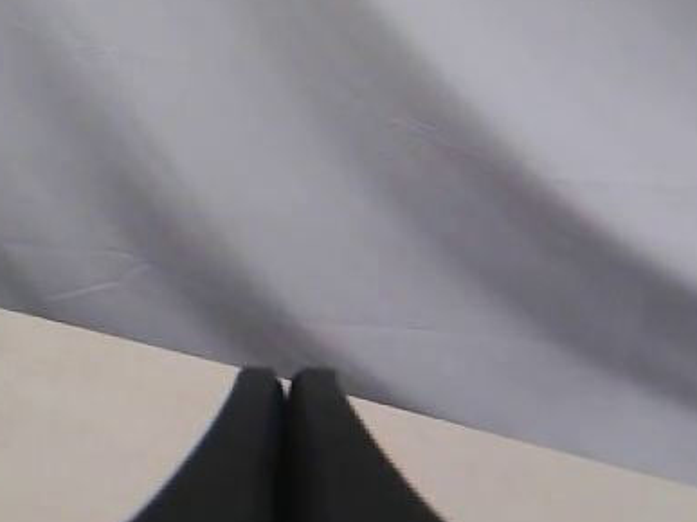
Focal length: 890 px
Question: So how far away from us is point 101,33 in this picture?
A. 0.82m B. 0.54m C. 1.24m
Answer: A

Question: Which sits closer to the camera, point 577,80 or point 4,474, in this frame?
A. point 4,474 B. point 577,80
Answer: A

Question: Compare the depth of point 305,427 and point 636,272. Which is farther?
A. point 636,272 B. point 305,427
Answer: A

Question: What's the distance from my viewpoint to point 688,54?
A. 0.07m B. 0.35m C. 0.16m D. 0.76m
Answer: D

